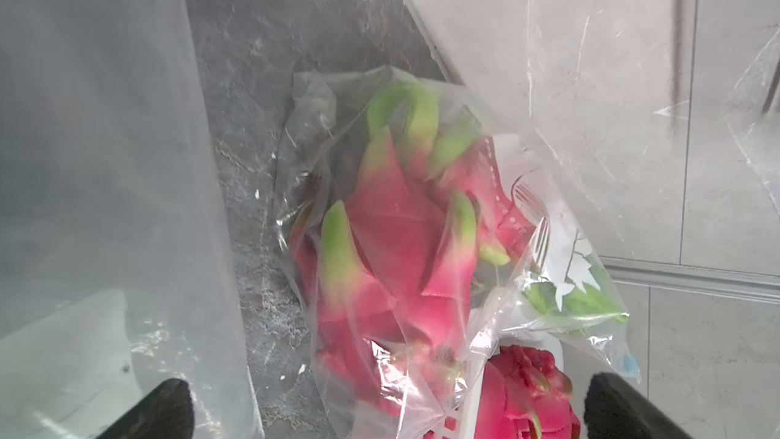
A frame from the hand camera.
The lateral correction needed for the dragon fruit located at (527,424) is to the right.
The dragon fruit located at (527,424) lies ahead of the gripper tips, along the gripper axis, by 13.1 centimeters.
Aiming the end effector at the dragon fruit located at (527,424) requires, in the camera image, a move down.
